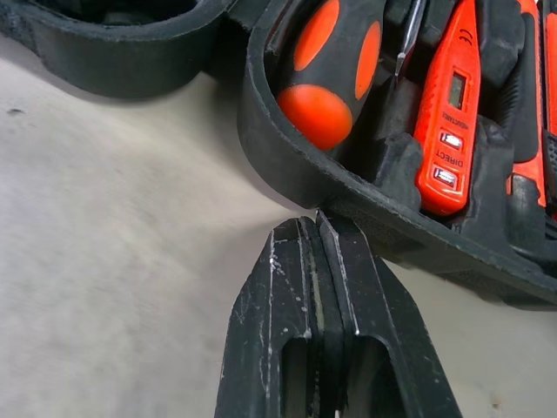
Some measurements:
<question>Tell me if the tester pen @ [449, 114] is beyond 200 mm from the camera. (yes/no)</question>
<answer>No.</answer>
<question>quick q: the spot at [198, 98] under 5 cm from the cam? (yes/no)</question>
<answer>No.</answer>
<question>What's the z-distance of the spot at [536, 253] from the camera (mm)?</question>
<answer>102 mm.</answer>
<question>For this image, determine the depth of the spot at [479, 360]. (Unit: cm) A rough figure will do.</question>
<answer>10 cm.</answer>
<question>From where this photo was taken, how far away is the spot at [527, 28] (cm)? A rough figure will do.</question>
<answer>14 cm.</answer>
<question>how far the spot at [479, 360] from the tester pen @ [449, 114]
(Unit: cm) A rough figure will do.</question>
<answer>8 cm.</answer>
